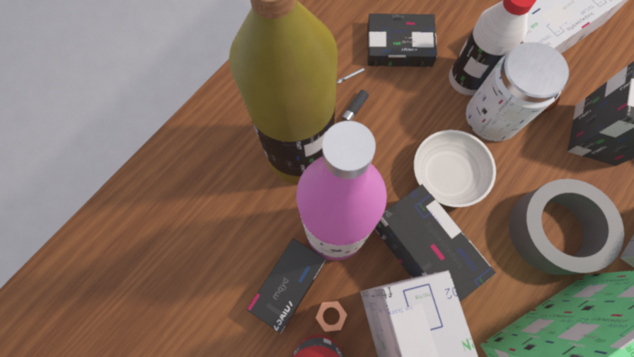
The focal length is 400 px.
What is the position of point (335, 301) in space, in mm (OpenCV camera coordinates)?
(22, 146, 475)

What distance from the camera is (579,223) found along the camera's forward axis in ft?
1.674

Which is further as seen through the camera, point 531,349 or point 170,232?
point 170,232

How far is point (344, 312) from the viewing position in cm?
47.0

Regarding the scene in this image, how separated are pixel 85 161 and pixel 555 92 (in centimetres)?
160.6

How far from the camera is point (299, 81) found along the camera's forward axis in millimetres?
298

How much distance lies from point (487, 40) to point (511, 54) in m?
0.034

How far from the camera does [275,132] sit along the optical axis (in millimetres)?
366

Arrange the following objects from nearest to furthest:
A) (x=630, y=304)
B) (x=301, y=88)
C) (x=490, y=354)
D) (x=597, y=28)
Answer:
1. (x=301, y=88)
2. (x=630, y=304)
3. (x=490, y=354)
4. (x=597, y=28)

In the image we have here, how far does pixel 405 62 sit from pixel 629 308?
38.5cm

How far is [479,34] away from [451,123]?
0.128 metres

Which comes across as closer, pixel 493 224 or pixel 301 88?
pixel 301 88

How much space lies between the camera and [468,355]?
11.32 inches

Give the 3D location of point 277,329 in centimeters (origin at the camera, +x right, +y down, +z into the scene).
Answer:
(-4.6, 17.2, 45.4)

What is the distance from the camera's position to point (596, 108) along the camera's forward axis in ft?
1.631

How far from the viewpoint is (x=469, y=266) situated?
426mm

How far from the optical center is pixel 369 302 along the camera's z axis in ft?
1.352
